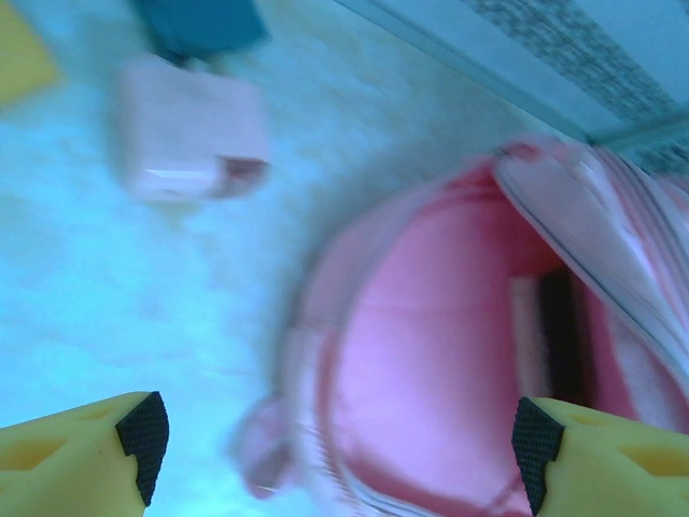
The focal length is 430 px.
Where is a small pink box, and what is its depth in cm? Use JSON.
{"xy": [192, 129], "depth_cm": 22.9}
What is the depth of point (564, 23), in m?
0.455
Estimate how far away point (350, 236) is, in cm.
31.7
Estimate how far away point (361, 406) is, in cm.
29.2
